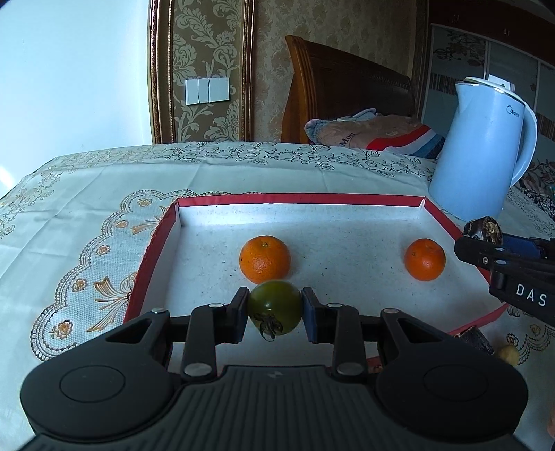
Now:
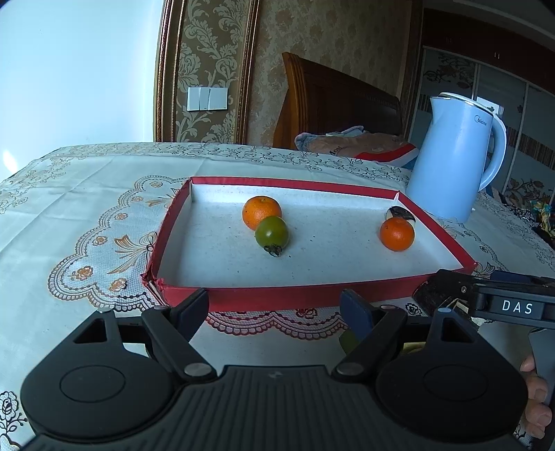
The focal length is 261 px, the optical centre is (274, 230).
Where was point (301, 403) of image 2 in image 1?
on the gripper
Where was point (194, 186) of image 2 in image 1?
[182, 209]
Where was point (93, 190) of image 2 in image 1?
[77, 215]
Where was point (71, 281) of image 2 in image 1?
[52, 340]
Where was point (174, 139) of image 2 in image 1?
[174, 137]
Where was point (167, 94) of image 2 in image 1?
[162, 90]
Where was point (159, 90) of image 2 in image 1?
[153, 85]
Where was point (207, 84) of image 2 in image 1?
[206, 74]
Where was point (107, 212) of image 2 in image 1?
[88, 245]
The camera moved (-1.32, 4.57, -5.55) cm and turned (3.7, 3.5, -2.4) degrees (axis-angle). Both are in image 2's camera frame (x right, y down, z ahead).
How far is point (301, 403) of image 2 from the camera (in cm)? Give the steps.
Same point in image 1: it moves with the camera, so can't triangulate
Depth ≈ 4.8 cm
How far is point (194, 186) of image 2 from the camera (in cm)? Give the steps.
Same point in image 1: (182, 209)
Lens distortion: small
With the camera's turn undone = (182, 209) rotated by (-3.7, -3.5, 2.4) degrees = (165, 221)
Parallax in y = 221 − 186 = 35 px
Pixels from centre = 221 − 230 = -9 px
Depth = (focal length × move down − pixels from centre × move ahead) / parallax = (261 × 4.57 − (-9) × (-5.55)) / 35 = (1192.77 − 49.95) / 35 = 1142.82 / 35 = 32.7 cm
